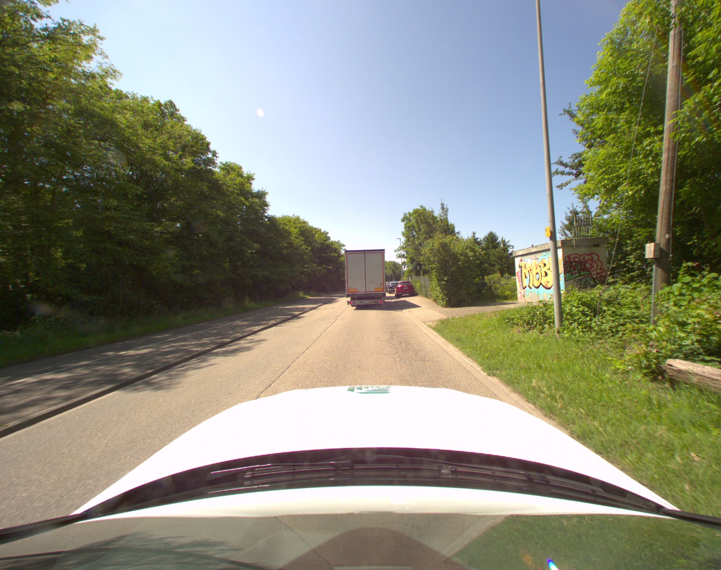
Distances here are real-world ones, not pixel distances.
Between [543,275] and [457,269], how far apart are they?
3903 millimetres

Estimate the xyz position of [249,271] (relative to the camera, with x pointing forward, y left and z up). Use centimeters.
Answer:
(2755, 1182, 122)

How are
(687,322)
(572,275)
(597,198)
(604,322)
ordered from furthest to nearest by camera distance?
(572,275)
(597,198)
(604,322)
(687,322)

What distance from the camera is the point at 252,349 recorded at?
23.7ft

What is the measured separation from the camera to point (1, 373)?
19.8 ft

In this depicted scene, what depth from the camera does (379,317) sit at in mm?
12800

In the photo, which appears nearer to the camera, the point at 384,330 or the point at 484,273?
the point at 384,330

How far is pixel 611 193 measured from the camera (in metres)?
6.37

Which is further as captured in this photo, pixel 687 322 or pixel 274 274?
pixel 274 274

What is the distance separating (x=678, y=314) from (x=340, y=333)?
7.13m

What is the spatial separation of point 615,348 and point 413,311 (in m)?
10.7

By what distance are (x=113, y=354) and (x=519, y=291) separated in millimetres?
16503

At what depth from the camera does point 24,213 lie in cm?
907

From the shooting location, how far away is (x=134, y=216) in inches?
568

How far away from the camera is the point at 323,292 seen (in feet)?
172

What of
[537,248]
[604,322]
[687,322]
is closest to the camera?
[687,322]

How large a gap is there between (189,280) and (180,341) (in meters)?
10.6

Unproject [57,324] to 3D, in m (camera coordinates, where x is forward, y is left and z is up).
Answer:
(9.02, 10.30, -1.35)

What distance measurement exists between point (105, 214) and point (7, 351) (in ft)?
25.1

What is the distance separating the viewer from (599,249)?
10705mm

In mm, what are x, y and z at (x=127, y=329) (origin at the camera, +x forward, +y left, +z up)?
(10722, 9448, -1825)

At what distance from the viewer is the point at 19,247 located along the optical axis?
1123cm
